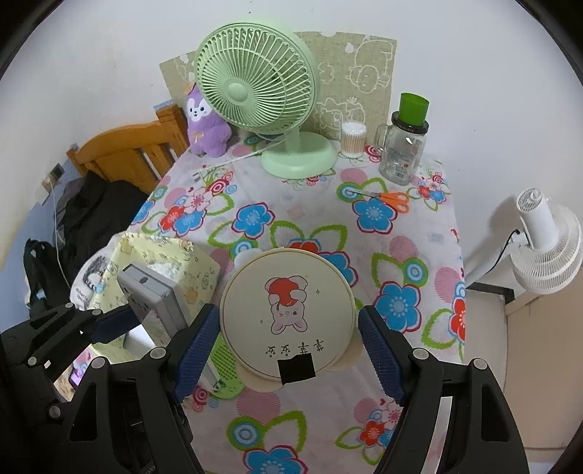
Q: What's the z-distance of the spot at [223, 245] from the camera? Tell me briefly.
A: Depth: 382 mm.
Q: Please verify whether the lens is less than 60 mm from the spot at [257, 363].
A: no
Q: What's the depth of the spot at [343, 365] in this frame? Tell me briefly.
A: Looks like 103 mm.
